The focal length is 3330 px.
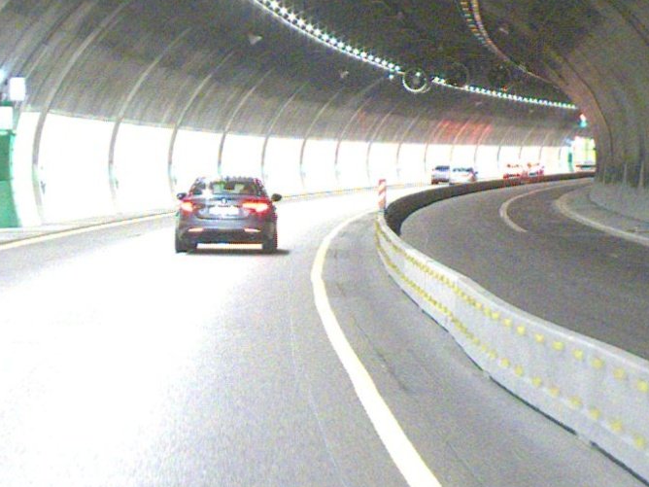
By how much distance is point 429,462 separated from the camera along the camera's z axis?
17620mm

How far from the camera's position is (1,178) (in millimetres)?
76262

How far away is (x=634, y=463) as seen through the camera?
17.8 meters

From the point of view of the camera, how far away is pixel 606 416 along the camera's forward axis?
1925 centimetres

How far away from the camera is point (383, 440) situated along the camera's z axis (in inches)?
752

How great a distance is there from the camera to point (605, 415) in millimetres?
19313

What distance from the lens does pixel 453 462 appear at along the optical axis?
57.2 ft

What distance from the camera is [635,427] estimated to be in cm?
1783
